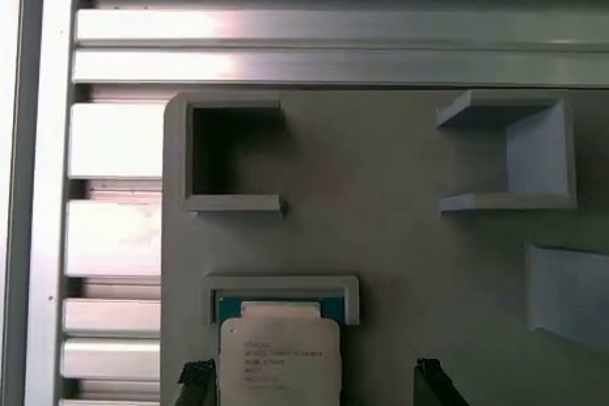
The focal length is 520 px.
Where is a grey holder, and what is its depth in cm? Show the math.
Location: (531, 121)
Edge pixels: (504, 91), (507, 209)
Span in pixels = √((507 - 504)² + (209 - 91)²) = 118 px
Physical span ≈ 3.8 cm
Depth = focal length · physical span / span in pixels = 520 · 3.8 / 118 = 16.7 cm
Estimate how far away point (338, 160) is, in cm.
20.4
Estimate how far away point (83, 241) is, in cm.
21.1
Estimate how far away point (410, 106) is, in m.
0.205
